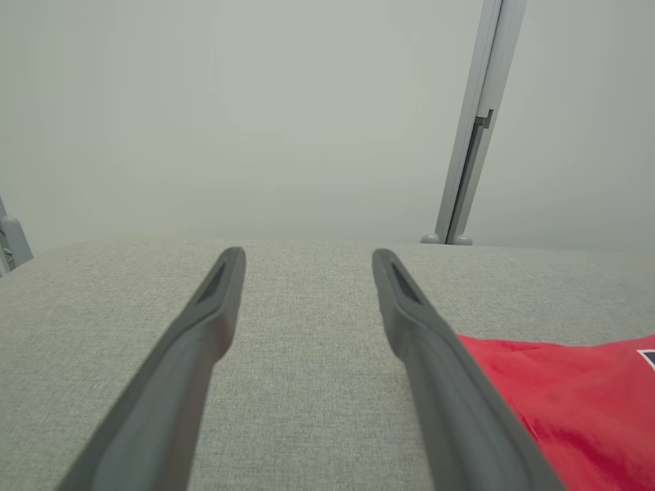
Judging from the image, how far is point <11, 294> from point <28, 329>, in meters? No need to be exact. 0.09 meters.
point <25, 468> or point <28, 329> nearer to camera Point <25, 468>.
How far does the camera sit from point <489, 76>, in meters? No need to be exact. 0.60 meters.
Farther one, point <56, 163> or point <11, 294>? Point <56, 163>.
